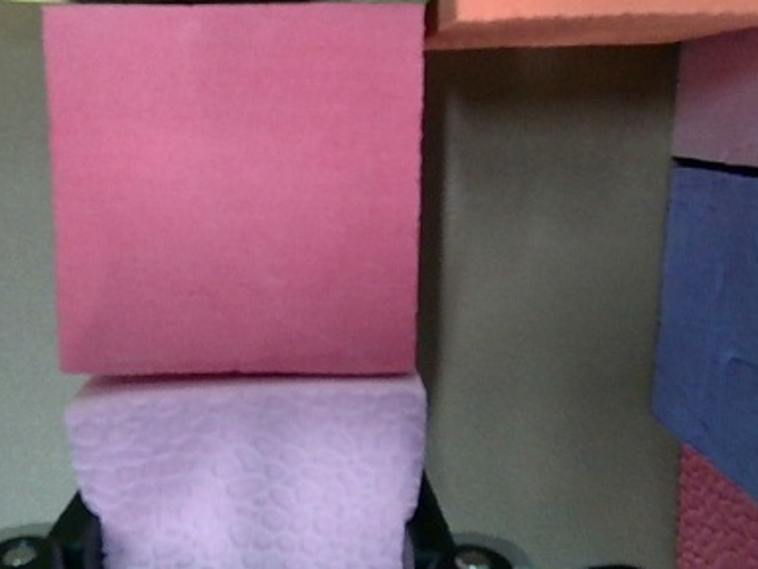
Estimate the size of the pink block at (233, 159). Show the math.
Actual size ≈ 5.7 cm
Endpoints: (232, 5), (235, 371)
Size in pixels = sqrt((235 - 232)^2 + (371 - 5)^2) = 366 px
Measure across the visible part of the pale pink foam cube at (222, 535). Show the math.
Actual size ≈ 4.9 cm
Endpoints: (105, 537), (403, 533)
Size in pixels = sqrt((403 - 105)^2 + (537 - 533)^2) = 298 px
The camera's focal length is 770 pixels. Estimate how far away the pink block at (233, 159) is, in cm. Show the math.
Depth = focal length * actual size / size in pixels = 770 * 5.7 / 366 = 12.0 cm
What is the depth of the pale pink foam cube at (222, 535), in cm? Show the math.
Depth = focal length * actual size / size in pixels = 770 * 4.9 / 298 = 12.7 cm
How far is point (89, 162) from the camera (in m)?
0.12
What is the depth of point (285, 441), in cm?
12.2
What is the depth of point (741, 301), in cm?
14.8
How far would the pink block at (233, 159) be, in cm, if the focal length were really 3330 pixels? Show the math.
Depth = focal length * actual size / size in pixels = 3330 * 5.7 / 366 = 51.9 cm
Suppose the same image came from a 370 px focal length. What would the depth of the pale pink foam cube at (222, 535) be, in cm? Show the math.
Depth = focal length * actual size / size in pixels = 370 * 4.9 / 298 = 6.1 cm
